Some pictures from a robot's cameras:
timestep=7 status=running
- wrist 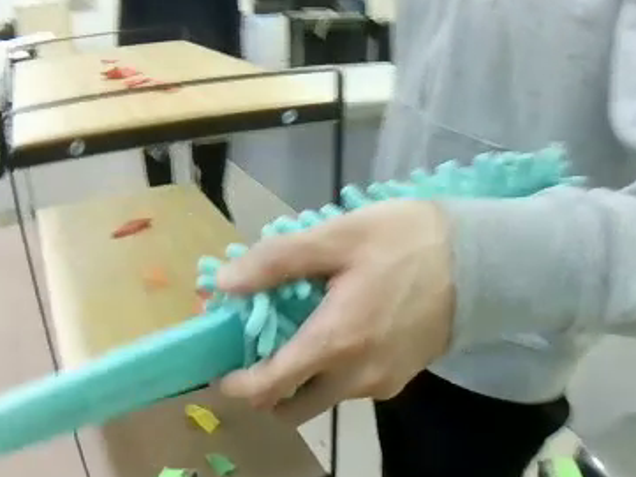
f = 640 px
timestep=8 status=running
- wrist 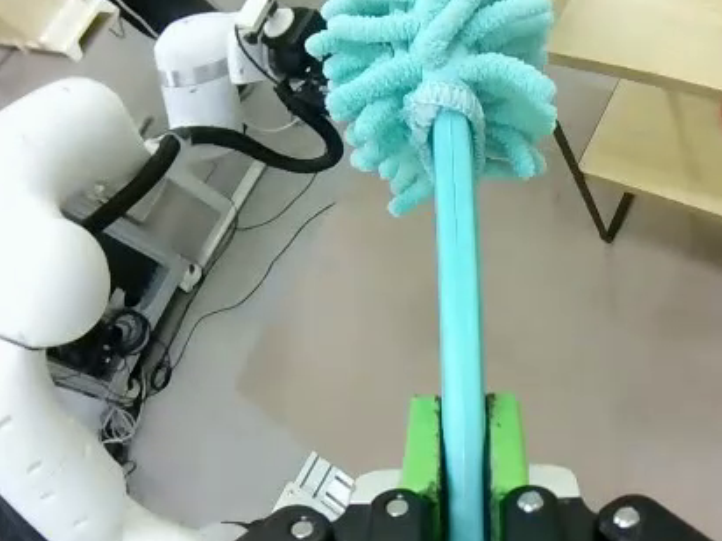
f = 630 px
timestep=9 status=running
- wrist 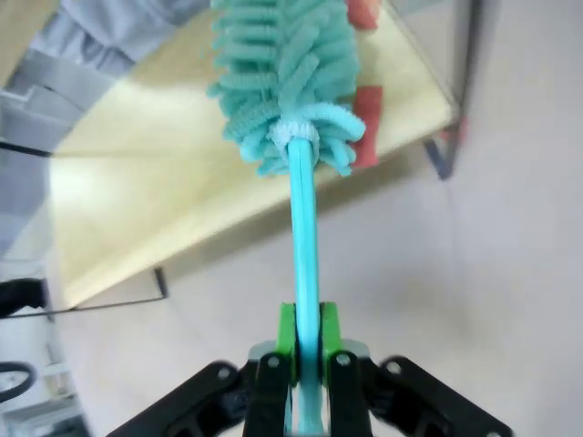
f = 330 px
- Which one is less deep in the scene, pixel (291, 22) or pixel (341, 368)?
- Pixel (341, 368).
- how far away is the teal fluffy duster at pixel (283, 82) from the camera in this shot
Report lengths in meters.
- Approx. 0.142 metres.
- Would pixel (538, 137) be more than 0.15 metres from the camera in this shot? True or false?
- True.
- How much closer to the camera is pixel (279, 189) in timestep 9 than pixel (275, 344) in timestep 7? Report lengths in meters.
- 0.085 metres.
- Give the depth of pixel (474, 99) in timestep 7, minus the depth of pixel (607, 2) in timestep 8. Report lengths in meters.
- 0.173 metres.
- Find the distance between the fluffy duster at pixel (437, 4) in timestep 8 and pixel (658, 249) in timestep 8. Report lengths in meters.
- Approx. 0.600 metres.
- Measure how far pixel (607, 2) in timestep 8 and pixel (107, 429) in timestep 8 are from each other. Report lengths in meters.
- Approx. 2.279 metres.
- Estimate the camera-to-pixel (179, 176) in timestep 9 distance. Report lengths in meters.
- Approx. 0.244 metres.
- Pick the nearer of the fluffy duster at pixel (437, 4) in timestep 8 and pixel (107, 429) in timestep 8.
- The fluffy duster at pixel (437, 4) in timestep 8.
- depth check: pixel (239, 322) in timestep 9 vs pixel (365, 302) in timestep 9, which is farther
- Pixel (239, 322) in timestep 9.
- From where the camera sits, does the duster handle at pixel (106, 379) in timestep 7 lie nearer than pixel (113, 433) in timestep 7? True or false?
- True.
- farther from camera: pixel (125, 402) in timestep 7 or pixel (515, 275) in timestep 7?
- Pixel (515, 275) in timestep 7.
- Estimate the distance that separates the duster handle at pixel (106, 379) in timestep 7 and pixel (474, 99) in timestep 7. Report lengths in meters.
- Approx. 0.447 metres.
